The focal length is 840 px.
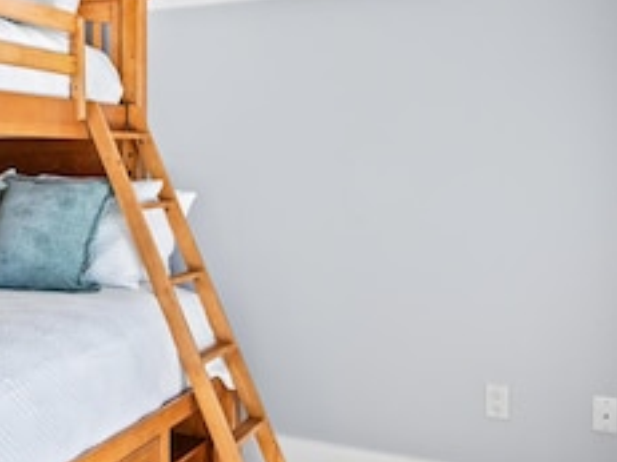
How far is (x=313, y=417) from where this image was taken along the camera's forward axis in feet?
10.5

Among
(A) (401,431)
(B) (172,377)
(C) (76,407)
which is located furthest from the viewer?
(A) (401,431)

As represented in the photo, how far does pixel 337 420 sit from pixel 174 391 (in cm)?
76

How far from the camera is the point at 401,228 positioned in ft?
10.0

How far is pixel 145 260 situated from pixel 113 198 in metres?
0.33

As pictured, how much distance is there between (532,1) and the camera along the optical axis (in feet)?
9.47

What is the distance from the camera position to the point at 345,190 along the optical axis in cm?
311

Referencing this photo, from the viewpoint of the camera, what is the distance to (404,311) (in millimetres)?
3076

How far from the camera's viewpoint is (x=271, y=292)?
126 inches

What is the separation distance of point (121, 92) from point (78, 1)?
0.37 m

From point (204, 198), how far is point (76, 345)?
122 cm

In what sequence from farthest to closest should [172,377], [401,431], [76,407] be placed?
1. [401,431]
2. [172,377]
3. [76,407]

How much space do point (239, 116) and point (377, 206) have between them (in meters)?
0.61

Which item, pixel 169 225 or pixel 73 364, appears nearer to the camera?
pixel 73 364

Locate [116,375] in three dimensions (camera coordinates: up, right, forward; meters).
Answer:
(-0.39, -0.52, 2.25)

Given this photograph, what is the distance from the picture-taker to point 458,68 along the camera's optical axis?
117 inches

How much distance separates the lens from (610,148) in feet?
9.39

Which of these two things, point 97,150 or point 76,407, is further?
point 97,150

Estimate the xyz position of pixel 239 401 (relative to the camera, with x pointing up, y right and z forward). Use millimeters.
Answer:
(-594, -260, 3037)

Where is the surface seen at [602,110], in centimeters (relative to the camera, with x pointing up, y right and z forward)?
(38, 87, 286)

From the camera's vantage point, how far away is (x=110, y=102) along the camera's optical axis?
2861 mm

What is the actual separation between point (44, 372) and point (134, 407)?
477mm

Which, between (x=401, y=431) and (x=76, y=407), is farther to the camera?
(x=401, y=431)
